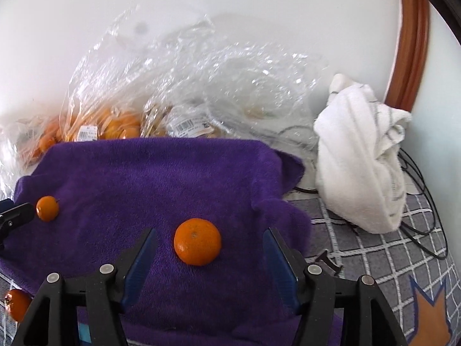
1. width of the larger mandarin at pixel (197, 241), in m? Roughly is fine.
Roughly 0.04 meters.
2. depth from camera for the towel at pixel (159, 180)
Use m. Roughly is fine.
Roughly 0.23 meters.
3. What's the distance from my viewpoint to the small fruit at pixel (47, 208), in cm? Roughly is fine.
Close to 18 centimeters.
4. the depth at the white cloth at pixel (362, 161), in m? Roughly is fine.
Somewhere near 0.15 meters.
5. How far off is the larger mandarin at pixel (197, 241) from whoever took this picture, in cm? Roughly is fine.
It's 15 centimeters away.
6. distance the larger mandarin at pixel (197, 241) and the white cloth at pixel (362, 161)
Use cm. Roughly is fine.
Close to 17 centimeters.
